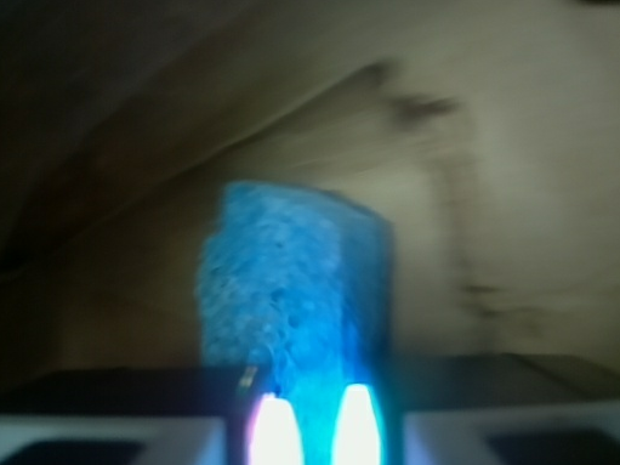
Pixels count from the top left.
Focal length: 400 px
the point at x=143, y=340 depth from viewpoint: 4 inches.
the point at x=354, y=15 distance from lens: 3 inches.
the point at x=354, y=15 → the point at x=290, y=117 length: 1 inch.
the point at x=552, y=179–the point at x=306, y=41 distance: 2 inches.
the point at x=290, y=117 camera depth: 3 inches.
